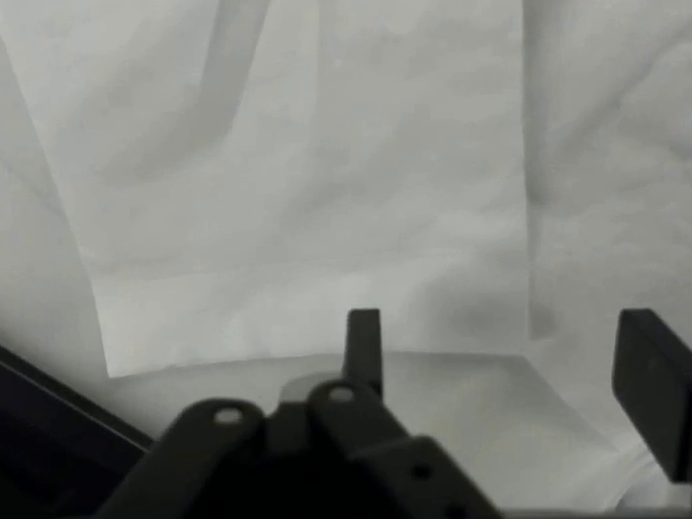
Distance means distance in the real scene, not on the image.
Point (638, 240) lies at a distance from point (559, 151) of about 4 centimeters.
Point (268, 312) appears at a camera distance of 21 centimeters.
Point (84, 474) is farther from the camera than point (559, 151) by 4 centimeters.
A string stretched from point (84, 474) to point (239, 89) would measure 12 centimeters.
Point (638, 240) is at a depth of 20 centimeters.
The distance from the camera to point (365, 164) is 19 centimeters.
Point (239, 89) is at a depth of 18 centimeters.
